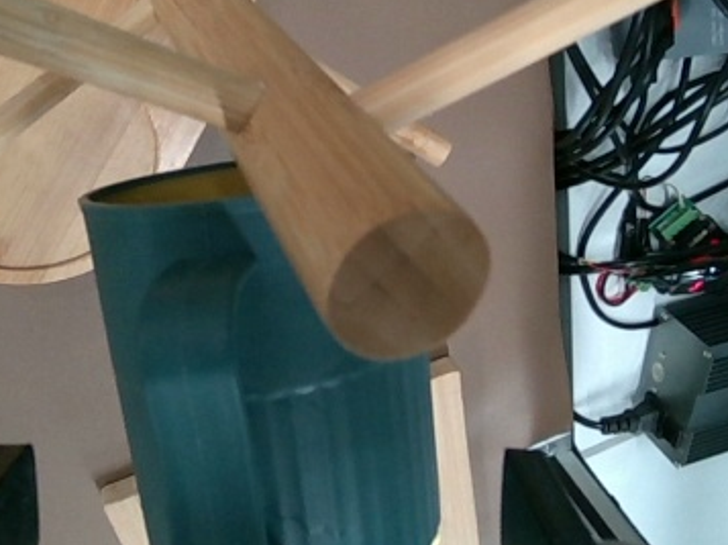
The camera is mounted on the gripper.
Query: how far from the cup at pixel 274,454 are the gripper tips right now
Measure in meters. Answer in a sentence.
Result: The straight-line distance between the gripper tips and the cup at pixel 274,454 is 0.014 m.
